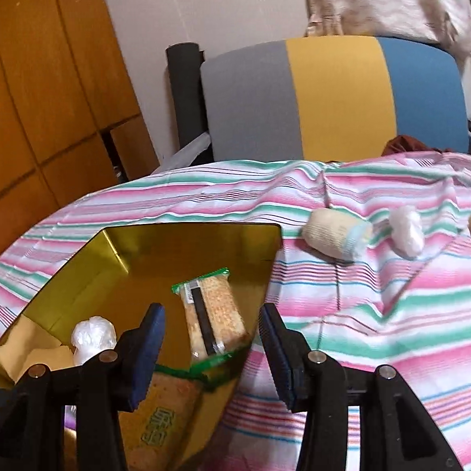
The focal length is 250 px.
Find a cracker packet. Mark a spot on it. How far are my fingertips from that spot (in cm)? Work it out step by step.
Where the fingertips would meet: pixel (213, 310), depth ≈ 12.9 cm
Cracker packet: pixel (218, 333), depth ≈ 18.8 cm
Ahead = object depth − fingertip depth = 18.8 − 12.9 = 5.9 cm
Right of the fingertips ≈ 0.4 cm
Down from the fingertips ≈ 3.6 cm
Total distance = √(ahead² + right² + down²) = √(5.9² + 0.4² + 3.6²) = 6.9 cm
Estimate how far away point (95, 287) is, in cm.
32.7
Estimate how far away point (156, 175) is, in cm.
54.9
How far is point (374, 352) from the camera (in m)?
0.154
